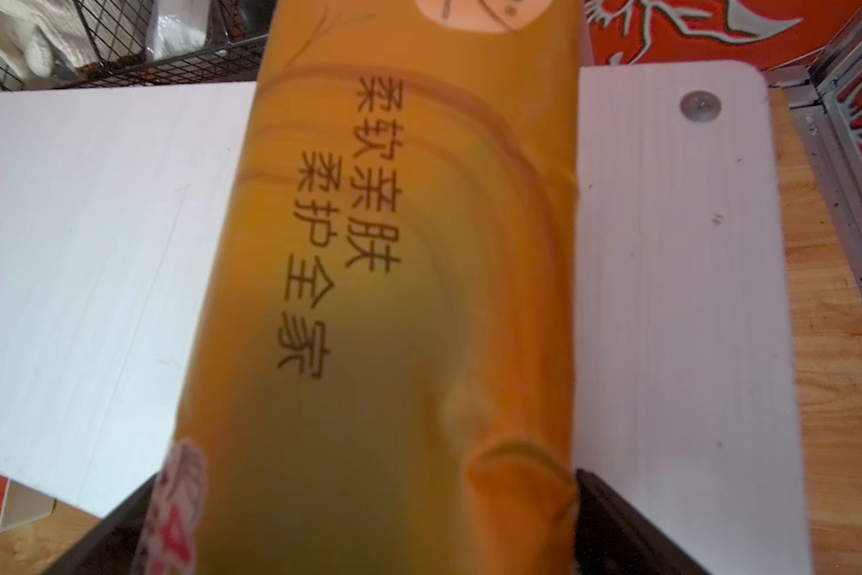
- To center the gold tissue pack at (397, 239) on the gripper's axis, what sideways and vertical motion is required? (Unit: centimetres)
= right 0 / up 6
